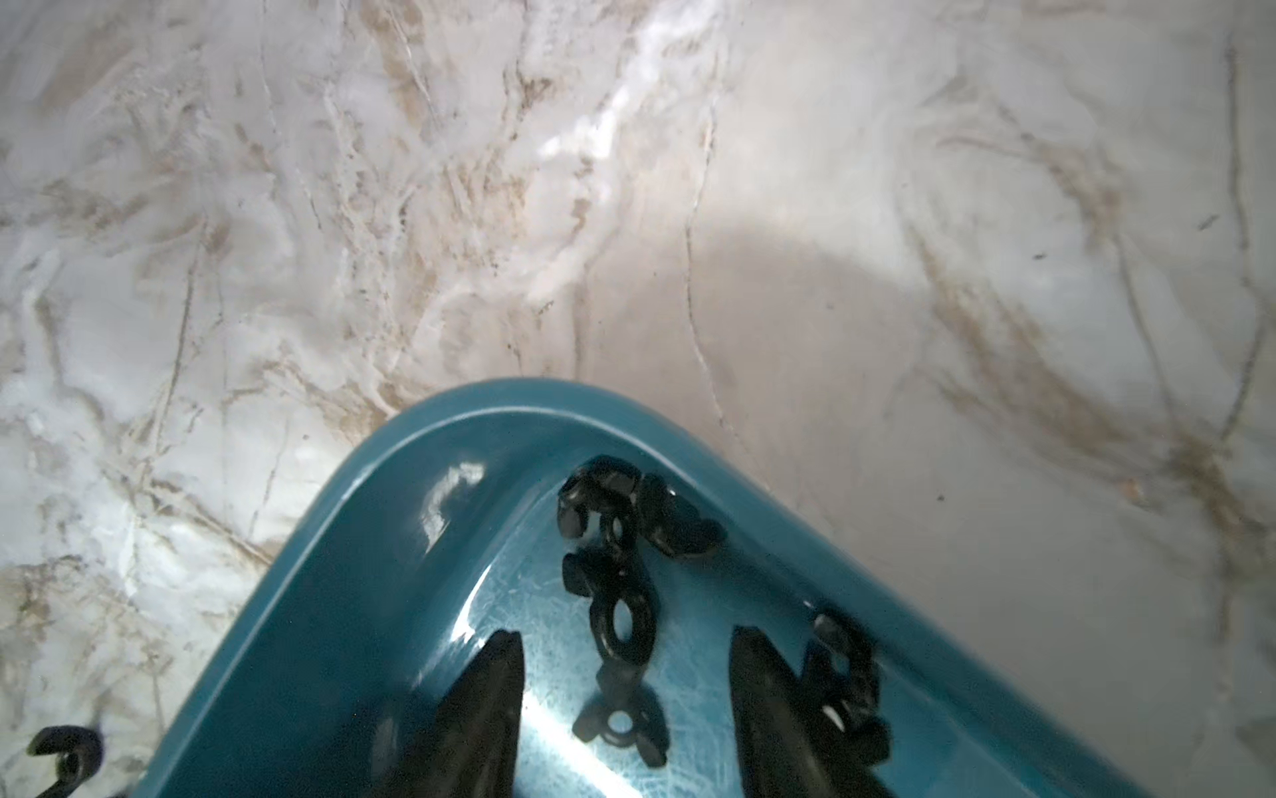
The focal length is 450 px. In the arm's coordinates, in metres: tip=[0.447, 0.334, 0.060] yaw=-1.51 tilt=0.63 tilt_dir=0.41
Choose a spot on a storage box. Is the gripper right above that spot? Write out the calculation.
Storage box: at (346, 586)
Going straight down, the gripper lands at: (658, 603)
Offset right in the image ≈ -0.056 m
Offset up in the image ≈ 0.012 m
Image right, in the arm's axes = (cos(yaw), sin(yaw)) = (cos(-1.51), sin(-1.51)) = (0.061, -0.998)
Image up, in the arm's axes = (-sin(yaw), cos(yaw)) = (0.998, 0.061)
Move = offset right * image right + offset up * image up = -0.056 * (0.061, -0.998) + 0.012 * (0.998, 0.061) = (0.009, 0.057) m
New position = tip + move = (0.447, 0.334) + (0.009, 0.057) = (0.456, 0.391) m
Distance to move = sqrt(0.009^2 + 0.057^2) = 0.058 m
Lined up (within 0.02 m)? 0.058 >= 0.02, so no
